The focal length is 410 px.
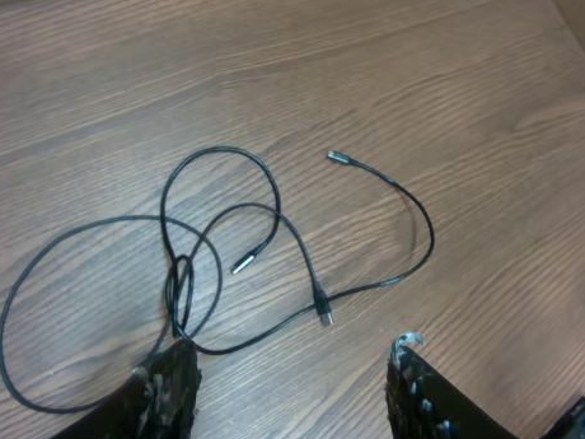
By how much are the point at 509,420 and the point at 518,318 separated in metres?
0.129

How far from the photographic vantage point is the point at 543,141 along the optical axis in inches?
25.42

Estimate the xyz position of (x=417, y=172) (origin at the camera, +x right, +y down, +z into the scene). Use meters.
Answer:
(0.171, -0.064, 0.559)

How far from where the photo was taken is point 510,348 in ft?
1.768

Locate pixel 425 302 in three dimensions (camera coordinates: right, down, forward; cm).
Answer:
(16.7, 10.4, 51.7)

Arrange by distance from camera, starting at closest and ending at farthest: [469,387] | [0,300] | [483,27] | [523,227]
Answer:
[0,300] → [469,387] → [523,227] → [483,27]

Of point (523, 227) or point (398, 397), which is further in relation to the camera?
point (523, 227)

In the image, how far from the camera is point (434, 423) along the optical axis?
6.5cm

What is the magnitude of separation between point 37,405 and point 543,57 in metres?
0.859

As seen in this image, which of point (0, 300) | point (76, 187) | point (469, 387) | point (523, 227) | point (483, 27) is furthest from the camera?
point (483, 27)

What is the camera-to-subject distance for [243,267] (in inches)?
18.01

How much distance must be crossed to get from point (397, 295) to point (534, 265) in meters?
0.232

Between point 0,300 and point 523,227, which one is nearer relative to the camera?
point 0,300

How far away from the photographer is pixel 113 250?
0.425m

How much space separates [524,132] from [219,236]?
1.650 feet

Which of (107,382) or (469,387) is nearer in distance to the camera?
(107,382)

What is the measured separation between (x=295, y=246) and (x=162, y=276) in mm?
151

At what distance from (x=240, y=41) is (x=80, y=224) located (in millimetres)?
295

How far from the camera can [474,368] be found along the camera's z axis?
1.692 ft

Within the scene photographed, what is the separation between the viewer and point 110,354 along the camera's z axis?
0.402 meters

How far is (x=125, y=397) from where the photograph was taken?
6.6cm

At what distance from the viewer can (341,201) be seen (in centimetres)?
51.4

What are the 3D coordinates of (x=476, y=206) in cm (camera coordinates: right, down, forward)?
(25.8, -1.8, 57.5)
